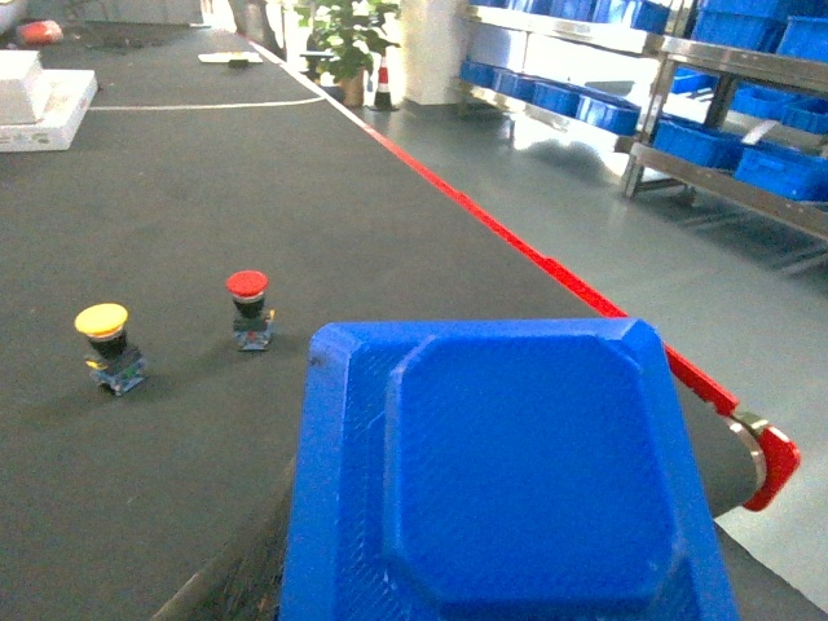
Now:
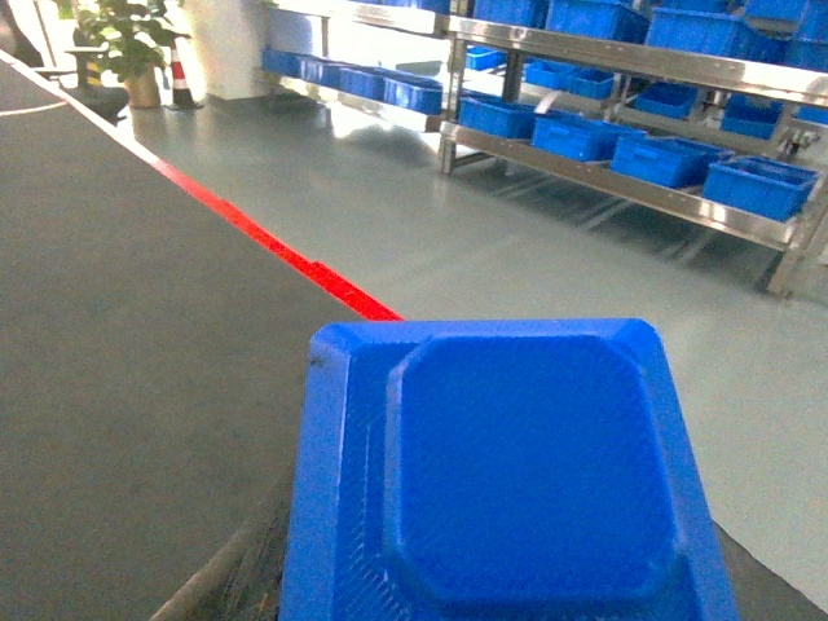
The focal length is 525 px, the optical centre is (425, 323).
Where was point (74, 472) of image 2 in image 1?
hidden
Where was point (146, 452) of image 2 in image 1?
hidden
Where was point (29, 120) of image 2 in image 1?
[299, 111]
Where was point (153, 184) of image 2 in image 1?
[400, 173]
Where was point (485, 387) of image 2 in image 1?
moved
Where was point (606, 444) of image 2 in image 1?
on the gripper
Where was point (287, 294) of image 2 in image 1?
[527, 283]
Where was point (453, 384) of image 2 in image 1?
moved
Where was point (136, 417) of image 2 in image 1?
hidden
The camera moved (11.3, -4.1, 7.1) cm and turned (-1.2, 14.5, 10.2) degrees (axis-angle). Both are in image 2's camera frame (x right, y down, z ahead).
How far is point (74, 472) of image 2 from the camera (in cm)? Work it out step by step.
In image 1: hidden, so can't triangulate
Depth ≈ 40.0 cm
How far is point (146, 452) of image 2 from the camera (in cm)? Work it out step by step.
In image 1: hidden, so can't triangulate
Depth ≈ 42.3 cm
